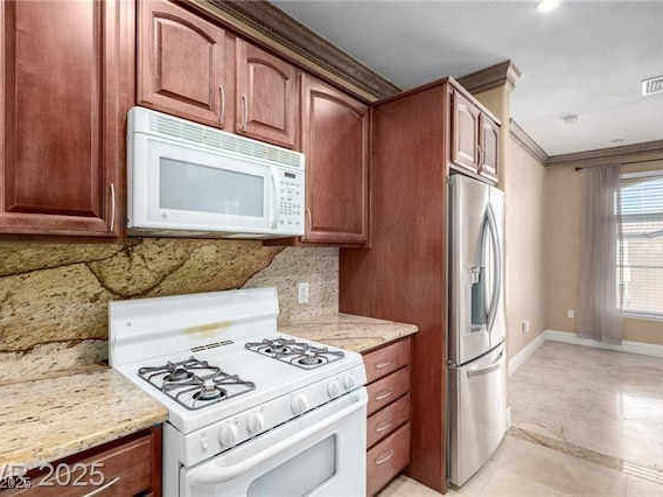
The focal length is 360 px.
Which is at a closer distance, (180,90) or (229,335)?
(180,90)

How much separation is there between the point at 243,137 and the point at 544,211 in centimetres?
503

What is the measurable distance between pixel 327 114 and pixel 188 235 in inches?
40.1

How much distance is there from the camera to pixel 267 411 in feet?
3.97

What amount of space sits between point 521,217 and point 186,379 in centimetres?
408

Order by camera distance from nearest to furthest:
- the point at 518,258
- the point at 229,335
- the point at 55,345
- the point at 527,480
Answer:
the point at 55,345 → the point at 229,335 → the point at 527,480 → the point at 518,258

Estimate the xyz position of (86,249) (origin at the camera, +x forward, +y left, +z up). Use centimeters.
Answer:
(145, 97, 0)

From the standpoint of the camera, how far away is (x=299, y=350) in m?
1.68

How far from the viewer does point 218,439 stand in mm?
1077

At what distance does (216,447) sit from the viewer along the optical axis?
1.08 meters

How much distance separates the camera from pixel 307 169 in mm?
1894

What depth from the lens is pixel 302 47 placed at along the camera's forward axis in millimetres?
2238

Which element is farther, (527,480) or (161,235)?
(527,480)

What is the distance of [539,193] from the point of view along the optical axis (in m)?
4.96

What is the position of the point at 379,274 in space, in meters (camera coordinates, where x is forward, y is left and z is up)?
(2.27, -0.31, -0.17)

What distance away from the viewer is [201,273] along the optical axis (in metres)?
1.83

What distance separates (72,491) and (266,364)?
720 mm

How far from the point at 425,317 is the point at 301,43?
1821 mm

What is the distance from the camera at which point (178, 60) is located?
4.58 feet

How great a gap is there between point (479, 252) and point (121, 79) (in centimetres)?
193

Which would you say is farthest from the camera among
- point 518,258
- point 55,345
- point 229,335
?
point 518,258

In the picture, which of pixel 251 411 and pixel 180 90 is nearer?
pixel 251 411

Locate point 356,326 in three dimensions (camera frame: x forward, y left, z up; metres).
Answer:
(2.14, -0.15, -0.46)
